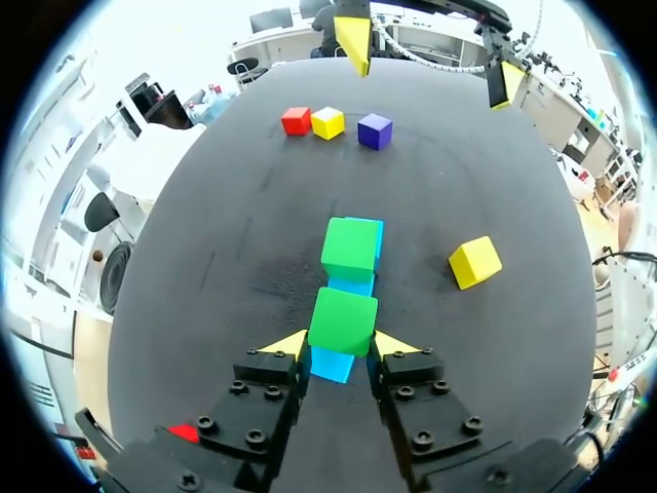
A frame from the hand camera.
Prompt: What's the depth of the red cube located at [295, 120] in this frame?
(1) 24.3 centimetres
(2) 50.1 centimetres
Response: (1)

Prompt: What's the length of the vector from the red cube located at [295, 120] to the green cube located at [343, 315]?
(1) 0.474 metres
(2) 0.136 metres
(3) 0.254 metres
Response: (3)

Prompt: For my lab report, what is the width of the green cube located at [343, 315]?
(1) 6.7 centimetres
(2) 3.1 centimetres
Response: (2)

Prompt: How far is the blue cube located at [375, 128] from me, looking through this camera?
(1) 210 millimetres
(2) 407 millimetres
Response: (1)

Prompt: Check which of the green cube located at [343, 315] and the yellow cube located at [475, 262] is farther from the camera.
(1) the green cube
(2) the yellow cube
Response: (2)

